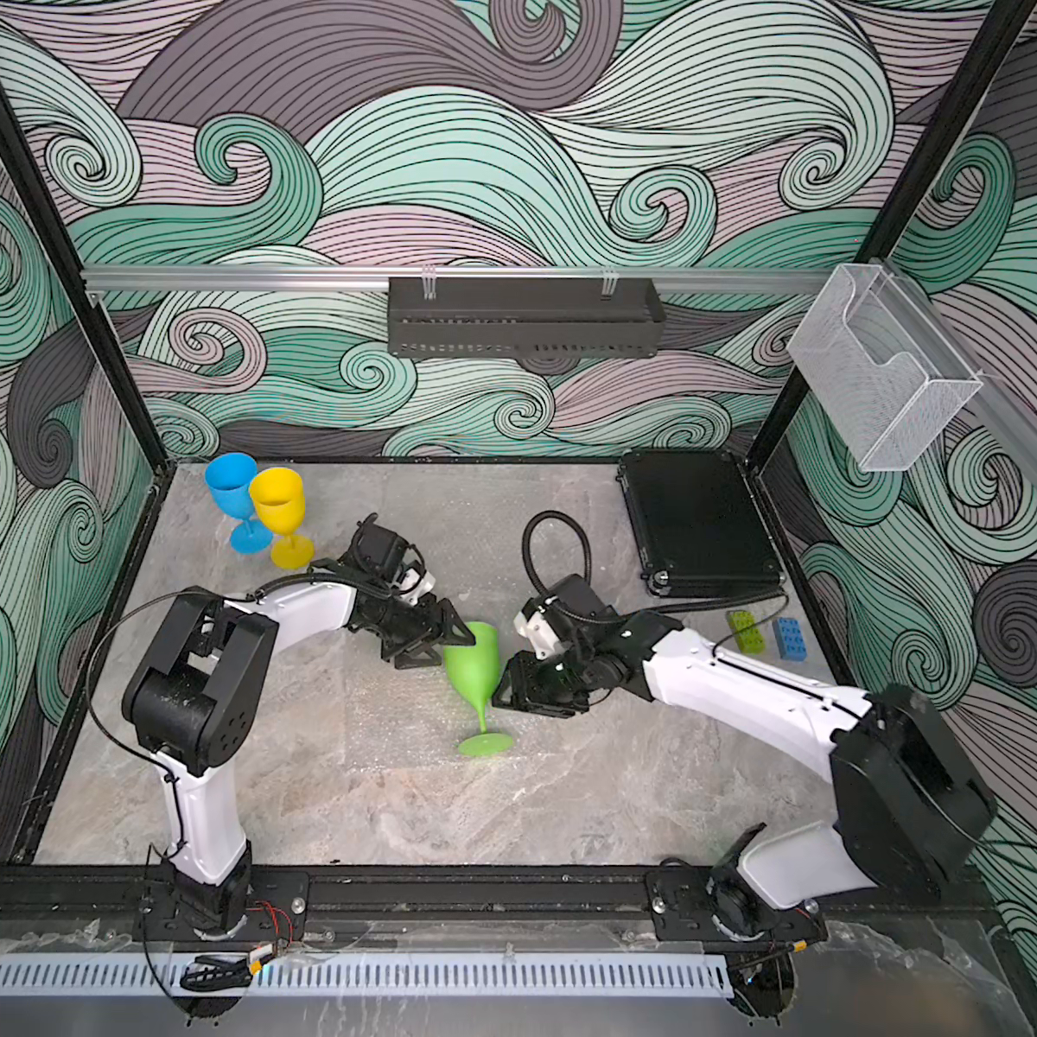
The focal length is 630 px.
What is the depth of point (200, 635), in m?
0.561
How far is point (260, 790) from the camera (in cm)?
84.4
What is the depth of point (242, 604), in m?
0.554
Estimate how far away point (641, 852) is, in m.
0.791
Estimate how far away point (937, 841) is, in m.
0.435
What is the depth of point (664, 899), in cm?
74.0
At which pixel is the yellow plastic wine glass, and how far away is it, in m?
(277, 493), 1.020 m
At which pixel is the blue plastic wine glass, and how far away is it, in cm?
(231, 476), 99.2 cm
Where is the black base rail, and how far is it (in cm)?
(481, 892), 76.4 cm
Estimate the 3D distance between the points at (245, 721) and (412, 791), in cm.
39.0
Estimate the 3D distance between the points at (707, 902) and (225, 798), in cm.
57.4
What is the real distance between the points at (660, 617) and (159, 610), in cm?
77.7
